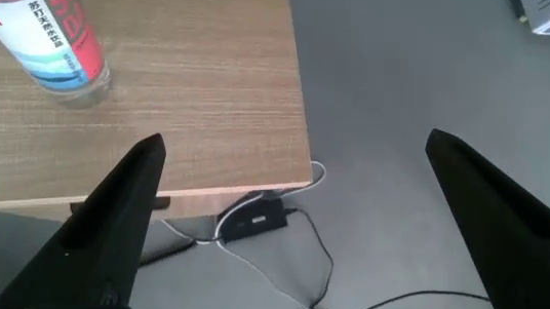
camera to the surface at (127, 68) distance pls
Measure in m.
0.316 metres
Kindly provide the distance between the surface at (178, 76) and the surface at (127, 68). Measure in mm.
47 millimetres
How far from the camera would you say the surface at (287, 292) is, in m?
1.041 metres
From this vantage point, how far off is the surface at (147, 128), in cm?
31.0 centimetres
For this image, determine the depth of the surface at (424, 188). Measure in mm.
1289 millimetres
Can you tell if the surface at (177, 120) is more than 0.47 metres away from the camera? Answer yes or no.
no
